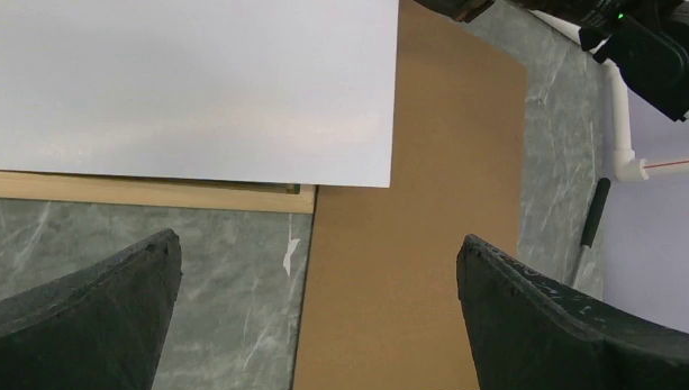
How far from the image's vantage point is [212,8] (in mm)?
325

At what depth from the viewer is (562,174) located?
0.710 m

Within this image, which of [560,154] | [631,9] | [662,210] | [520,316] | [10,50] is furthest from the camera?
[662,210]

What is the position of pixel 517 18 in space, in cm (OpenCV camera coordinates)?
(23.1, -23.6, 64.2)

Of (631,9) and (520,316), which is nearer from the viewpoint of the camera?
(520,316)

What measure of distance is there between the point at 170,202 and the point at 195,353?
0.387 ft

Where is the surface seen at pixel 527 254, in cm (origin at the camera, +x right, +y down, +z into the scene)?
(24.4, 7.9, 65.0)

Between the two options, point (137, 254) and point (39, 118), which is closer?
point (137, 254)

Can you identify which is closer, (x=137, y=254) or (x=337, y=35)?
(x=137, y=254)

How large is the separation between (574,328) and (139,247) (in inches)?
3.97

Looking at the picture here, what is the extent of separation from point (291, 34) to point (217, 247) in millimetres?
170

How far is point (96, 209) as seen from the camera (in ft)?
1.058

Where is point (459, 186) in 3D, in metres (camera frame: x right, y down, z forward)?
(0.130, -0.011, 0.554)

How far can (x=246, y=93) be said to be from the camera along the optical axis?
33.3cm

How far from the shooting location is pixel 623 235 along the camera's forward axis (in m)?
0.818

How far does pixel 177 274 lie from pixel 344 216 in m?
0.308

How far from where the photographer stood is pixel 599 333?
0.076m

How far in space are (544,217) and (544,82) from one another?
0.190 meters

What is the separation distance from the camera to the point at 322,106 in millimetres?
344

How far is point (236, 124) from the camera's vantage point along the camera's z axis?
1.095ft

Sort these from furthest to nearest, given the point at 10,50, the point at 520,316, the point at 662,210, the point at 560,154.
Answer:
the point at 662,210 > the point at 560,154 > the point at 10,50 > the point at 520,316

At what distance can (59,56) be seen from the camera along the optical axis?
1.000 ft

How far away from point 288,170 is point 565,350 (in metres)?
0.277
